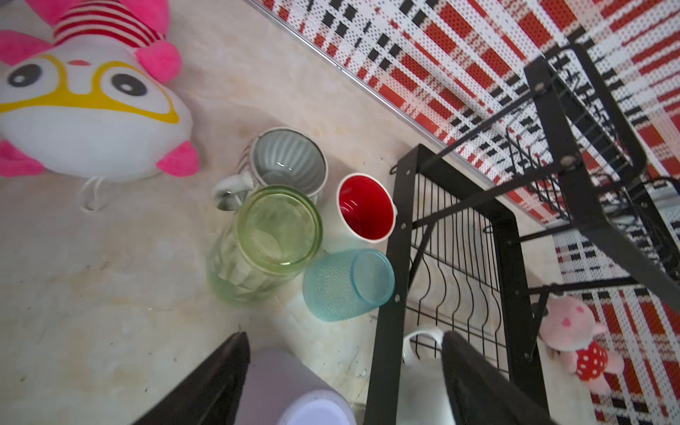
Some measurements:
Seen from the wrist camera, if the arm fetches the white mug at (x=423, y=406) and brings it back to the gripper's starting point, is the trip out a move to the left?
no

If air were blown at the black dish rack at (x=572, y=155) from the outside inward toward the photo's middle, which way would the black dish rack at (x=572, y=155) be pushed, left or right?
left

